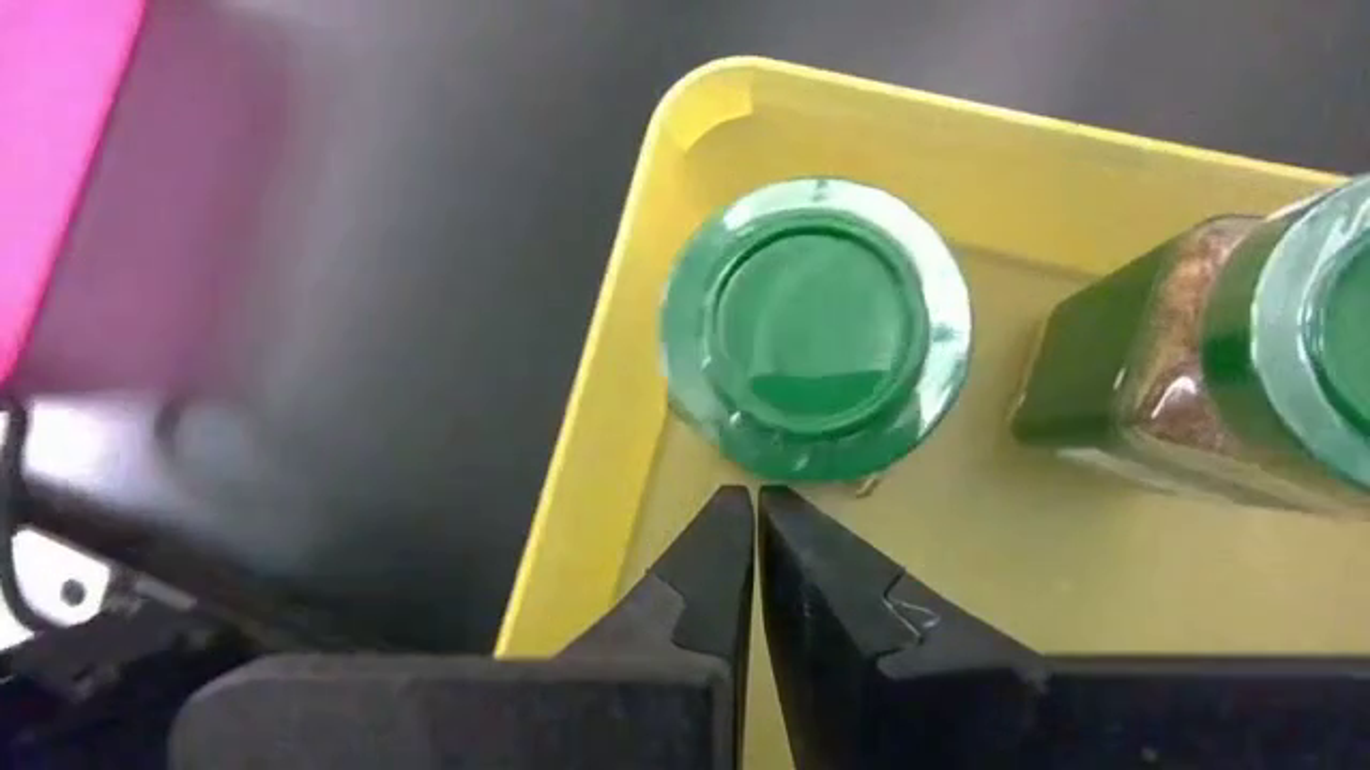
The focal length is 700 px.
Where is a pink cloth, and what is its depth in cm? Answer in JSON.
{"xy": [65, 35], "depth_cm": 23.4}
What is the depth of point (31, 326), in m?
0.250
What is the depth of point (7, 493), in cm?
22.5
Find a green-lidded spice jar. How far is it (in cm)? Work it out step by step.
Position in the image: (816, 309)
Edges: (662, 329), (970, 329)
Span in pixels = 970 - 662 = 308 px
Real span ~ 4.2 cm
Distance from the camera = focal length * real span / span in pixels = 700 * 4.2 / 308 = 9.5 cm
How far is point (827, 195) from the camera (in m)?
0.097
